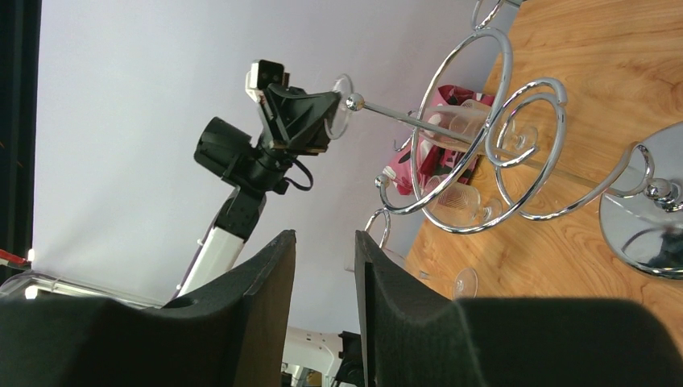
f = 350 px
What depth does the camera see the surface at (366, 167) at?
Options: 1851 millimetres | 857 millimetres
857 millimetres
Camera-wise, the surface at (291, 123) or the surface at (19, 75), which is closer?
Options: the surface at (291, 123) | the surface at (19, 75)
the surface at (291, 123)
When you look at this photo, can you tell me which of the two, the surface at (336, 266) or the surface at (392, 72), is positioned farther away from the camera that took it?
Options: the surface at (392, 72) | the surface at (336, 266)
the surface at (336, 266)
